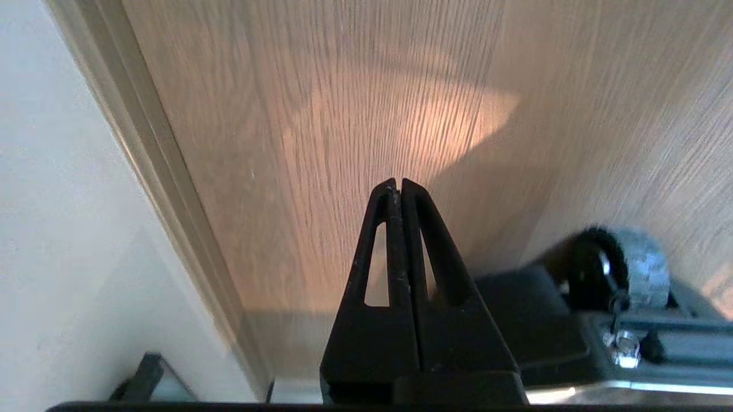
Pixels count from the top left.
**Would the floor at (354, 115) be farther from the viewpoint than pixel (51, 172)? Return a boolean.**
true

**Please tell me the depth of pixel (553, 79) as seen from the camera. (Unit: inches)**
15.8 in from the camera.

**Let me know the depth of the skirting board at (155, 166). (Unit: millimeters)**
Close to 430 mm.

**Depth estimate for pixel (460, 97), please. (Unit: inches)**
The depth is 16.6 in.

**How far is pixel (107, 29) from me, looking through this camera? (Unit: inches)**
Close to 13.5 in.

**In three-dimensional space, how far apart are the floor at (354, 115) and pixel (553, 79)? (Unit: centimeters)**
Roughly 22.2 cm.

